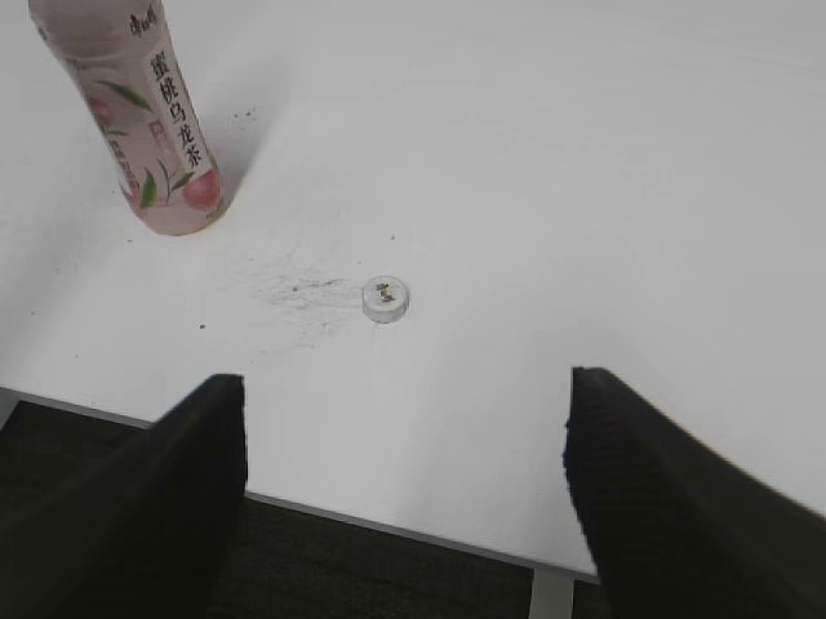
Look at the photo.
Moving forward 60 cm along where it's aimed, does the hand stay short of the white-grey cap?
no
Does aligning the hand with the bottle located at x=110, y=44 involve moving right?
no
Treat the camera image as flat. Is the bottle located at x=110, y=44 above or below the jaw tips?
In the camera image, the bottle located at x=110, y=44 is above the jaw tips.
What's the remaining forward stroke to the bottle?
That'd be 24.6 cm.
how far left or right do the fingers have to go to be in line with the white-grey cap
That's 1.1 cm left.
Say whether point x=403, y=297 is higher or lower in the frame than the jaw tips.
Point x=403, y=297 is higher in the frame.
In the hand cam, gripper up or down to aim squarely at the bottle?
Up.
